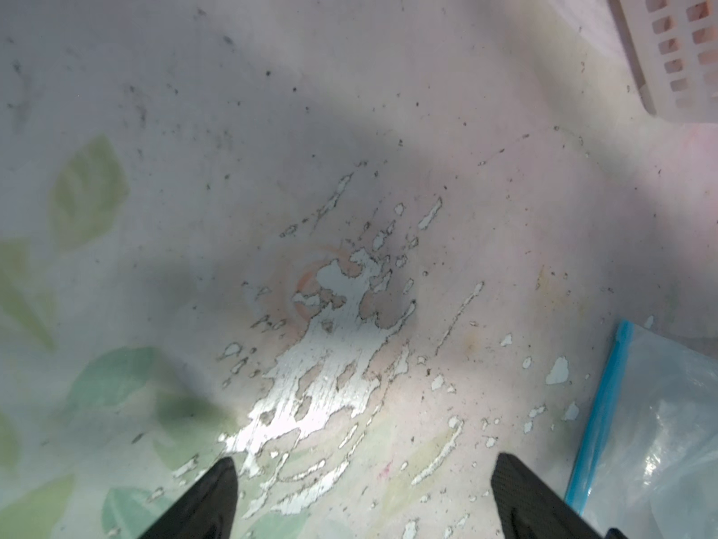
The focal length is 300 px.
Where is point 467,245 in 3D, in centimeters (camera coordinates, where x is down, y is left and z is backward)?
(-1.0, -5.3, -14.7)

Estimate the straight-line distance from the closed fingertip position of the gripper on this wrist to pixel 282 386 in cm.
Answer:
4.4

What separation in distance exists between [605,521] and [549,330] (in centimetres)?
18.9

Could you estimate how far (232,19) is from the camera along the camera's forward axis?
0.10 metres

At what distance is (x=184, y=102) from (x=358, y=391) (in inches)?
4.63

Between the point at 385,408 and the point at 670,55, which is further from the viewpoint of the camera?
the point at 670,55

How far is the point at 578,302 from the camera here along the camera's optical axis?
184 mm

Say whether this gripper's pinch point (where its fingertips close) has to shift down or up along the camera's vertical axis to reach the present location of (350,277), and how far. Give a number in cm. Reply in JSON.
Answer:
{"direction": "up", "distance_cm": 5.4}

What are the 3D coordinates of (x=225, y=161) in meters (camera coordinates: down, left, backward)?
(-0.033, 0.045, -0.105)

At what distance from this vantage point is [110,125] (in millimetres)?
93

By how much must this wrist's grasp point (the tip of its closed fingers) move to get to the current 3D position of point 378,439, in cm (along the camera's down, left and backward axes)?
(1.7, -0.8, -4.7)

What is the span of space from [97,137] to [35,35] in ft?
0.08

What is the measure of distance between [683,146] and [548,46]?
0.466ft

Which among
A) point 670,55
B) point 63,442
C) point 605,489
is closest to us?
point 63,442

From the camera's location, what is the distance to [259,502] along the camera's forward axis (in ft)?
0.39

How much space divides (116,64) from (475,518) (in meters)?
0.25

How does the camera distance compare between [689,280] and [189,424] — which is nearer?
[189,424]

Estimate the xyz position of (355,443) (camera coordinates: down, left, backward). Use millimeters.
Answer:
(74, 1, -133)

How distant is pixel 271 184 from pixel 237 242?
2.3cm

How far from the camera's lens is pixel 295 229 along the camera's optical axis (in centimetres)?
11.5

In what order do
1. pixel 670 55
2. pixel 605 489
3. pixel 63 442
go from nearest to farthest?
pixel 63 442, pixel 670 55, pixel 605 489

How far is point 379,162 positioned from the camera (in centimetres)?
12.6

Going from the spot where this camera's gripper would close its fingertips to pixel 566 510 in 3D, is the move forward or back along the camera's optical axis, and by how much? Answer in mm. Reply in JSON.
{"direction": "back", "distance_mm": 27}

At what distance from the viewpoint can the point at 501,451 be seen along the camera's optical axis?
170 millimetres

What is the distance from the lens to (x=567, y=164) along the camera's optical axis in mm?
168

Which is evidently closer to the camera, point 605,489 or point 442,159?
point 442,159

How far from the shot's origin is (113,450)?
98 mm
